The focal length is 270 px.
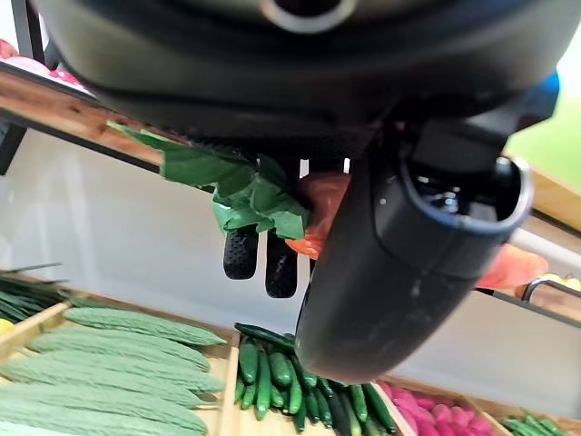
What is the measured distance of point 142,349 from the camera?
1.805 ft

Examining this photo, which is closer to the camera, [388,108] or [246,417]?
[388,108]

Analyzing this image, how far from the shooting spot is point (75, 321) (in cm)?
56.2

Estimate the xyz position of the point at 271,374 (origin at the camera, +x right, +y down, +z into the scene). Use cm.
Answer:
(-7.1, 32.2, 61.4)

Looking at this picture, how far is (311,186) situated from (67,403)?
51.0 cm

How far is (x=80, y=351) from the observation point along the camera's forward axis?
1.617 ft

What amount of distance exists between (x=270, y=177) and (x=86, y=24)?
0.056 metres

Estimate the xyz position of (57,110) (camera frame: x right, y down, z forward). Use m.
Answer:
(-0.386, -0.187, 0.429)

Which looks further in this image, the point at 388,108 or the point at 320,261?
the point at 320,261

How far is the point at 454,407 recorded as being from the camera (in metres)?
0.775

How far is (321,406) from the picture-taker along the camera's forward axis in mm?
593

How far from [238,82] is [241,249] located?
0.109 meters

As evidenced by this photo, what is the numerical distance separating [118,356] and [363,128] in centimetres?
63.4

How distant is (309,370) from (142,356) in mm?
576

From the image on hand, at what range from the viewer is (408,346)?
0.064 metres

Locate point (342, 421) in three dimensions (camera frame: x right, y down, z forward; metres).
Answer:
(0.081, 0.399, 0.577)

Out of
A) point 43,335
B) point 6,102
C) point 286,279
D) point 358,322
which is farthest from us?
point 43,335

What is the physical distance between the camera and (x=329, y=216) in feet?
0.294

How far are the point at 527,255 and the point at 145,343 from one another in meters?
0.656

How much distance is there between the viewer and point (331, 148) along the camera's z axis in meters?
0.068

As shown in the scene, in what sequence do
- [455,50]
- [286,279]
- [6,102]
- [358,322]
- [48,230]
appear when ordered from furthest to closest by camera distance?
[48,230] → [6,102] → [286,279] → [358,322] → [455,50]

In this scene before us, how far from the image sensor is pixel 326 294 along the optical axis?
6.8 cm

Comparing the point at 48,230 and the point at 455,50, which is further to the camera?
the point at 48,230
